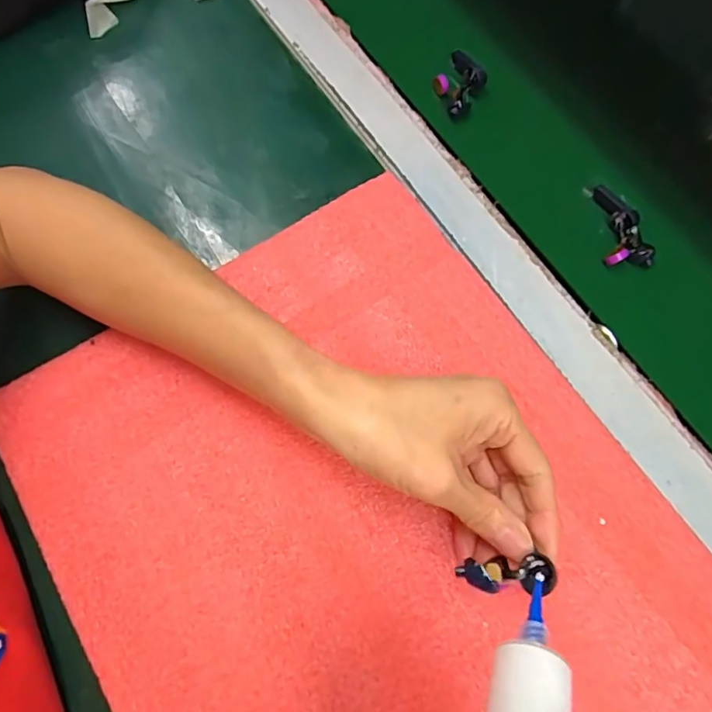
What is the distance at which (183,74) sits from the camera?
0.378 meters

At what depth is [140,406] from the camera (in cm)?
28.0

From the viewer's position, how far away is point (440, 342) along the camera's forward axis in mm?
289

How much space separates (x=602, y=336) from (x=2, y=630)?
325 millimetres

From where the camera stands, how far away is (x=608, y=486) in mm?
262

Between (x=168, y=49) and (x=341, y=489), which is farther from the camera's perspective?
(x=168, y=49)

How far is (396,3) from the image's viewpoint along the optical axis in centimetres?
46.7

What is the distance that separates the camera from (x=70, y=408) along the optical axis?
278 millimetres

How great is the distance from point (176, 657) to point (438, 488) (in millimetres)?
146

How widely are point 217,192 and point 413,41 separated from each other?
30.3cm

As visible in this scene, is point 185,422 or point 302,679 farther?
point 185,422

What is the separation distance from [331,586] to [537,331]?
0.576ft

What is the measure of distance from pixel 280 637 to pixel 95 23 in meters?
0.424

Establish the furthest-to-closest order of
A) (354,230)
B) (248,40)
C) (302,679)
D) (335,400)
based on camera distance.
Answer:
(248,40) > (354,230) > (302,679) > (335,400)

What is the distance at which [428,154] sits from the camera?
0.343 meters

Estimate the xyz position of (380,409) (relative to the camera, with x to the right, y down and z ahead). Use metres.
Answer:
(0.010, 0.021, 0.211)

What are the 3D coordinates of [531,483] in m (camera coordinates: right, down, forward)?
(0.075, 0.054, 0.225)

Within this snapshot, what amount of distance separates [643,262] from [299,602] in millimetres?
265

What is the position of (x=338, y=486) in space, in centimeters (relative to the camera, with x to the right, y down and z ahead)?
(-0.9, 6.6, 26.5)

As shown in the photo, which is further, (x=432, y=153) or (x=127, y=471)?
(x=432, y=153)

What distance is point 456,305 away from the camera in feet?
0.962

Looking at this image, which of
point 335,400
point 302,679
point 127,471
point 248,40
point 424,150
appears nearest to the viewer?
point 335,400

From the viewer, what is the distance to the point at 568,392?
0.278 meters
